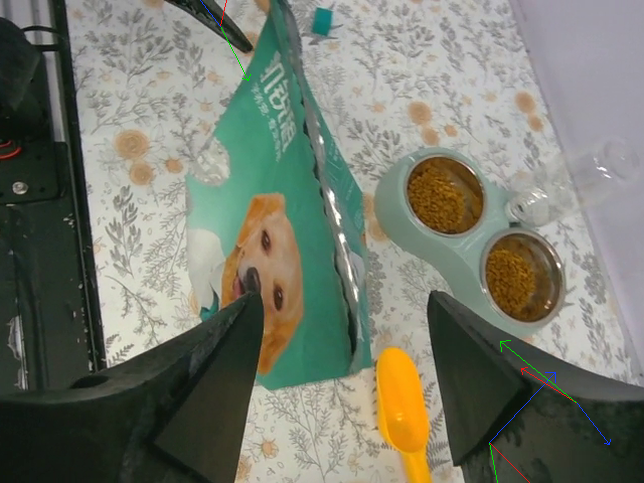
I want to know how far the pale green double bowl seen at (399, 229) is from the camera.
57.4 centimetres
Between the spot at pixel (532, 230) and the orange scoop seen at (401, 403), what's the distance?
29.2 centimetres
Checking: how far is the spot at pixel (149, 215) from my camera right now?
53.2 centimetres
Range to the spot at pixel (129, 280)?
50.9 centimetres
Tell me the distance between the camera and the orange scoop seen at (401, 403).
49.9 centimetres
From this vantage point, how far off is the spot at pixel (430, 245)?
56.3 centimetres
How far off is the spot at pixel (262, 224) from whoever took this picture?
28.2 centimetres
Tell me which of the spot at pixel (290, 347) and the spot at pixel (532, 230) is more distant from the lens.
the spot at pixel (532, 230)
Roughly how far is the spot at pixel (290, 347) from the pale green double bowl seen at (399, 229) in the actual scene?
35.9 centimetres
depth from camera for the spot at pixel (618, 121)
61.7 centimetres
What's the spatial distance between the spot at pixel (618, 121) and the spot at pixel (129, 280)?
70.4 centimetres
